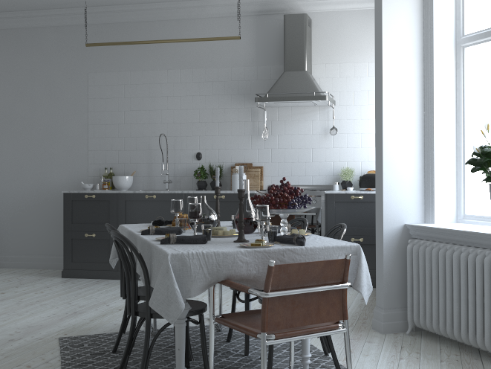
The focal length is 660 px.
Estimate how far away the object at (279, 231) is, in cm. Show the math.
Edge pixels: (255, 229), (298, 232)
True span ≈ 28.2 cm
Span in pixels = √((298 - 255)² + (232 - 229)²) = 43 px
Depth = focal length · true span / span in pixels = 660 · 28.2 / 43 = 432.8 cm
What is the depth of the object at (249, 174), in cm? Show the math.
Edge pixels: (231, 179), (262, 179)
True span ≈ 38.1 cm
Span in pixels = 262 - 231 = 31 px
Depth = focal length · true span / span in pixels = 660 · 38.1 / 31 = 811.2 cm
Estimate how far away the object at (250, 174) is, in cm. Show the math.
Edge pixels: (231, 174), (263, 174)
True span ≈ 39.0 cm
Span in pixels = 263 - 231 = 32 px
Depth = focal length · true span / span in pixels = 660 · 39.0 / 32 = 804.4 cm
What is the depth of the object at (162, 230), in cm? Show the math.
Edge pixels: (141, 230), (183, 230)
True span ≈ 26.7 cm
Span in pixels = 183 - 141 = 42 px
Depth = focal length · true span / span in pixels = 660 · 26.7 / 42 = 419.6 cm
